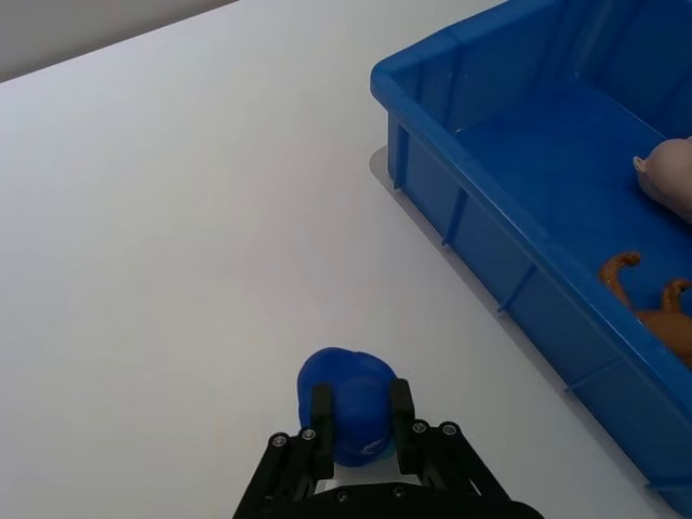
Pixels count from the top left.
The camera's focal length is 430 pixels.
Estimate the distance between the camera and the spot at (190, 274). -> 23.3 cm
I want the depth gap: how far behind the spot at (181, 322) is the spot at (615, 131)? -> 4.6 cm
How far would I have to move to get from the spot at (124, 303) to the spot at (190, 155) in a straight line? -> 10.5 cm
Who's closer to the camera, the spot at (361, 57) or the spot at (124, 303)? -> the spot at (124, 303)
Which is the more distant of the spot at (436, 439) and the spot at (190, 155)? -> the spot at (190, 155)
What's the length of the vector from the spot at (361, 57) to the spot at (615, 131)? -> 18.1 cm
